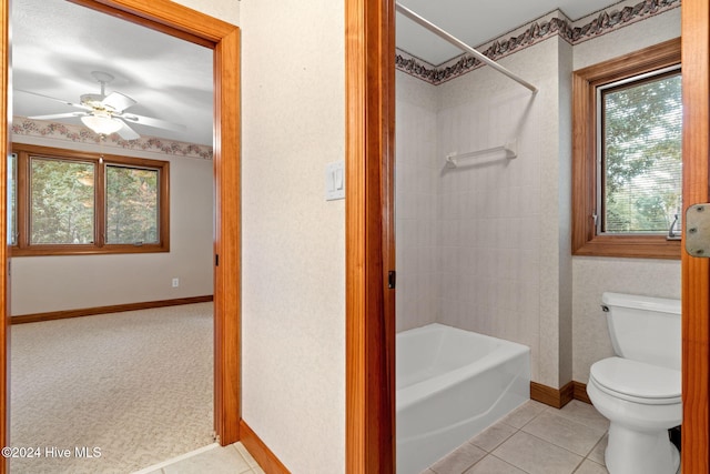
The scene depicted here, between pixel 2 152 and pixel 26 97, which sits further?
pixel 26 97

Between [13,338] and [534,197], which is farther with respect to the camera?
[13,338]

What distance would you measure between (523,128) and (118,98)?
2997 mm

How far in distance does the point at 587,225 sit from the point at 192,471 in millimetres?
2489

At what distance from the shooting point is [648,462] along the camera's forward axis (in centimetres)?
145

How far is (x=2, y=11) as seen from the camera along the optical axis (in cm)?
119

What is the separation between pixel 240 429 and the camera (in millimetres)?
1667

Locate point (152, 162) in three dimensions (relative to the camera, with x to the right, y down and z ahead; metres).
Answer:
(-2.76, -1.01, 4.71)

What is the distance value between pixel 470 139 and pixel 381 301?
2040mm

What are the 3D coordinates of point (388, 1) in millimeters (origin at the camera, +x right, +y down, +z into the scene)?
(101, -704, 1035)

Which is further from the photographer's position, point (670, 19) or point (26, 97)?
point (26, 97)

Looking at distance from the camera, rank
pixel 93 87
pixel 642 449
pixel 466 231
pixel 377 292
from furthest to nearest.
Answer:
pixel 93 87, pixel 466 231, pixel 642 449, pixel 377 292

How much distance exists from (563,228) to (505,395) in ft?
3.53

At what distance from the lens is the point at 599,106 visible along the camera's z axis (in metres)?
2.15

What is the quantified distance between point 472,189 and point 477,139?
0.37 m

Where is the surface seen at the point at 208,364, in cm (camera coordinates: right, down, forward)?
(-116, 101, 274)

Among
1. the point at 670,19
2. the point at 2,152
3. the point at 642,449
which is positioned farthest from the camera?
the point at 670,19

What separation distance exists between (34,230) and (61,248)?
0.32 meters

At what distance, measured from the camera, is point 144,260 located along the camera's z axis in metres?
4.70

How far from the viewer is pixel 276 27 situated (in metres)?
1.38

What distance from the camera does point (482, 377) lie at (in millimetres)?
1861

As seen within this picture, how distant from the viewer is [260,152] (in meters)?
1.51

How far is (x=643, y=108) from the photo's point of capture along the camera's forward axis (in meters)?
2.01
